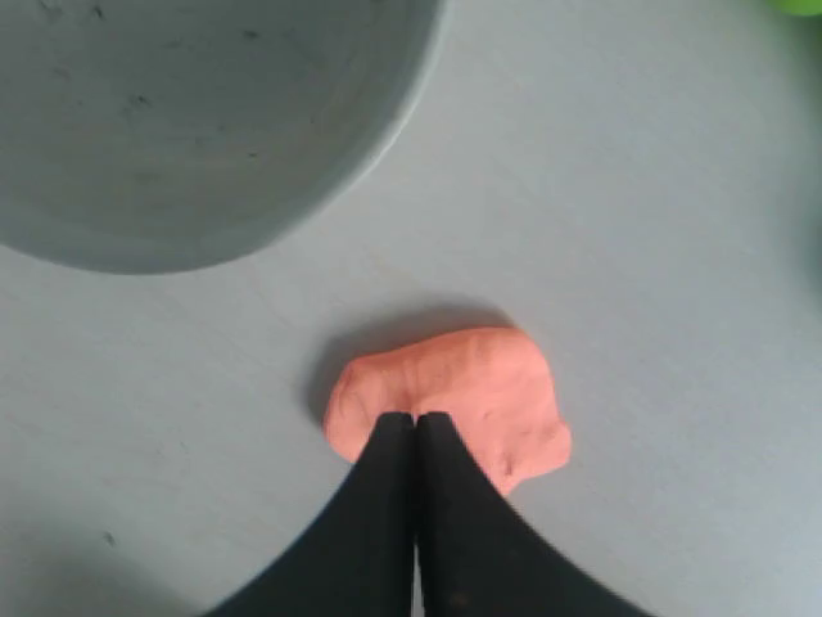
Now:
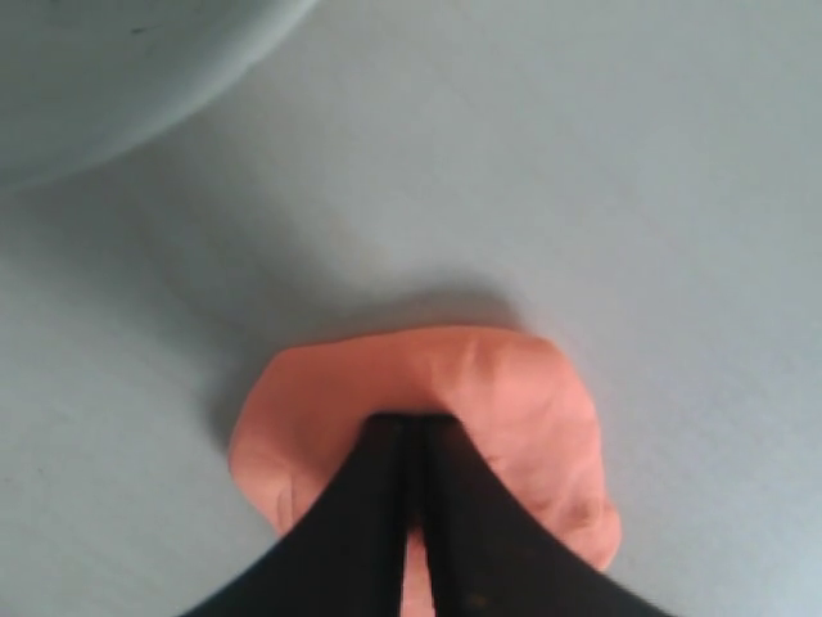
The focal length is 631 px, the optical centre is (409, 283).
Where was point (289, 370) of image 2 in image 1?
[353, 360]
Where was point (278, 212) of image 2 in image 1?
[340, 260]
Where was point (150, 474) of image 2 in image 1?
[262, 441]
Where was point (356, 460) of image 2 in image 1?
on the gripper
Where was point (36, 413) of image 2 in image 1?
[185, 404]
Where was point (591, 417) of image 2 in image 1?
[551, 377]
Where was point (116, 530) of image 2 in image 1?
[239, 483]
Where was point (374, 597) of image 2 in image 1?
on the gripper
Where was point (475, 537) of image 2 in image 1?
on the gripper
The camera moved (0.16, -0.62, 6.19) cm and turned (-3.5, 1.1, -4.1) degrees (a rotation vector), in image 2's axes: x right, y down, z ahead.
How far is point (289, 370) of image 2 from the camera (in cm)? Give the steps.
In image 1: (353, 360)
Lens distortion: small
With the camera's turn undone = (353, 360) rotated by (3.5, -1.1, 4.1) degrees = (337, 317)
Parallax in y = 317 − 370 = -53 px
Pixels from centre = 317 − 283 = 34 px
Depth = (focal length × move down − pixels from centre × move ahead) / parallax = (631 × (-0.62) − 34 × 6.19) / (-53) = (-391.22 − 210.46) / (-53) = -601.68 / (-53) = 11.4 cm
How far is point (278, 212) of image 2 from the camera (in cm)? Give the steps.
In image 1: (340, 260)
Lens distortion: small
With the camera's turn undone = (340, 260) rotated by (3.5, -1.1, 4.1) degrees = (331, 216)
Parallax in x = 331 − 278 = 53 px
Pixels from centre = 331 − 409 = -78 px
Depth = (focal length × move right − pixels from centre × move ahead) / parallax = (631 × 0.16 − (-78) × 6.19) / 53 = (100.96 − (-482.82)) / 53 = 583.78 / 53 = 11.0 cm
